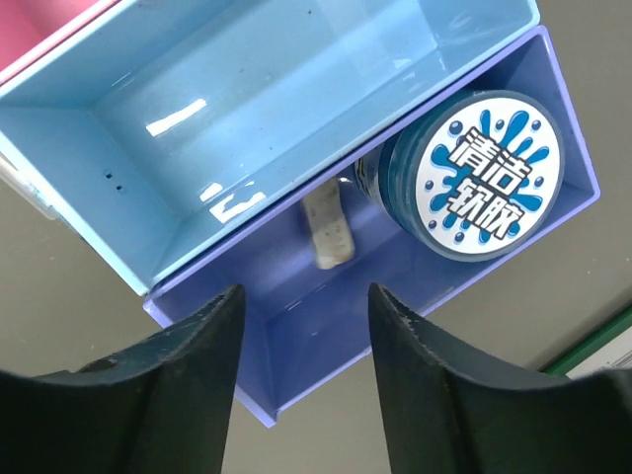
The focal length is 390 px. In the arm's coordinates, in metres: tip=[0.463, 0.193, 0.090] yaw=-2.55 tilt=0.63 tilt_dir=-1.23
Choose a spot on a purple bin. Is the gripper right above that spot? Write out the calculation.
Purple bin: pixel (308, 325)
Where the gripper would land: (285, 245)
Error right in the picture ≈ 0.008 m
Error up in the picture ≈ -0.036 m
Picture right, in the arm's axes = (cos(yaw), sin(yaw)) = (cos(-2.55), sin(-2.55)) = (-0.830, -0.558)
Picture up, in the arm's axes = (-sin(yaw), cos(yaw)) = (0.558, -0.830)
Move = error right · picture right + error up · picture up = 0.008 · (-0.830, -0.558) + (-0.036) · (0.558, -0.830) = (-0.027, 0.025) m
Target = tip + move = (0.463, 0.193) + (-0.027, 0.025) = (0.436, 0.218) m
Distance to move = √((-0.027)² + 0.025²) = 0.037 m
Lined up (within 0.02 m)? 0.037 ≥ 0.02, so no
